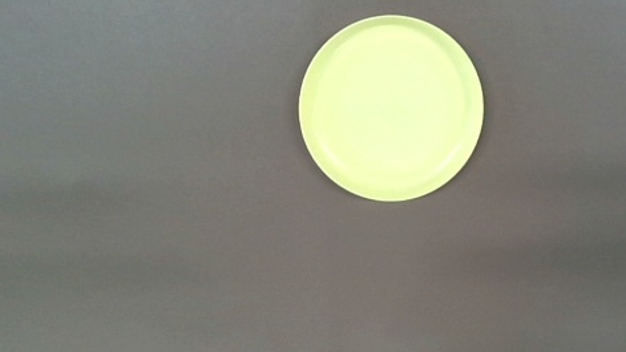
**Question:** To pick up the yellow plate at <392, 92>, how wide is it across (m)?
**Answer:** 0.184 meters

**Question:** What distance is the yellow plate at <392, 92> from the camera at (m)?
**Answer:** 0.520 meters

